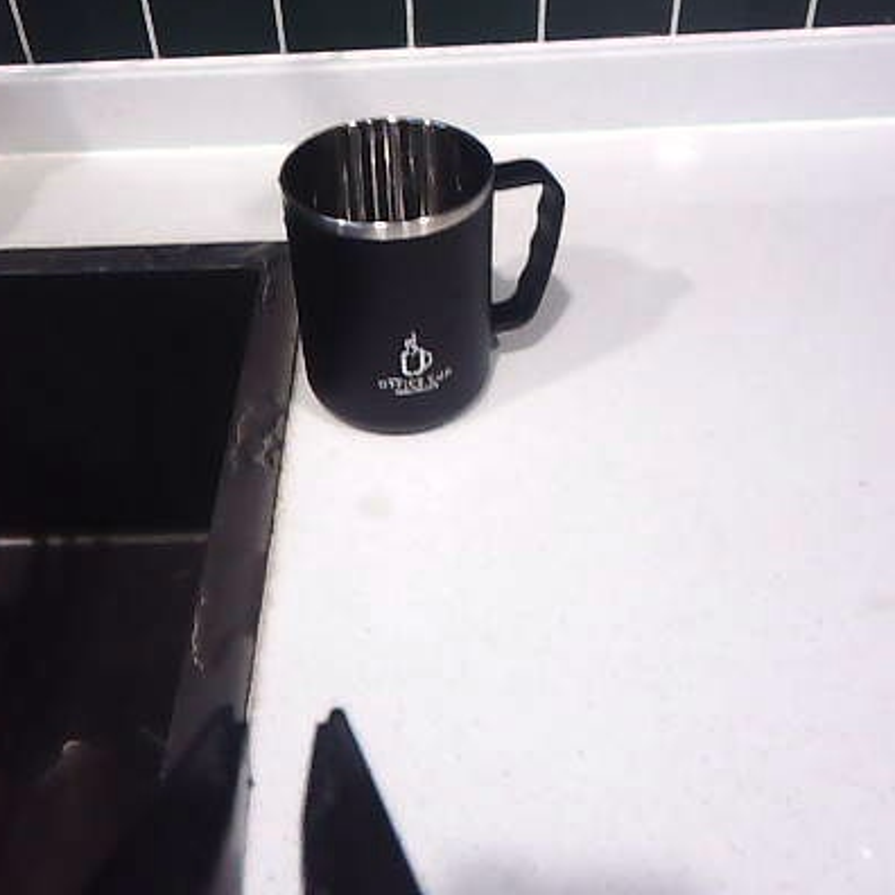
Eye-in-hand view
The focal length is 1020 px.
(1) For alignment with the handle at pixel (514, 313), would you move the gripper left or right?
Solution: right
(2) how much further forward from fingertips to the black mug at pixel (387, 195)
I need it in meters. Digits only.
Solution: 0.354
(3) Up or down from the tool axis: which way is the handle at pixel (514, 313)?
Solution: down
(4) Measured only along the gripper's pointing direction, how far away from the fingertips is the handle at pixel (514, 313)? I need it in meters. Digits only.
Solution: 0.338
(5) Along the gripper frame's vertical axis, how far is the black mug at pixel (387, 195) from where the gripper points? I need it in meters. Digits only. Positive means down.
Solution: 0.095
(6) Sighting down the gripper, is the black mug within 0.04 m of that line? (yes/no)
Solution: No.
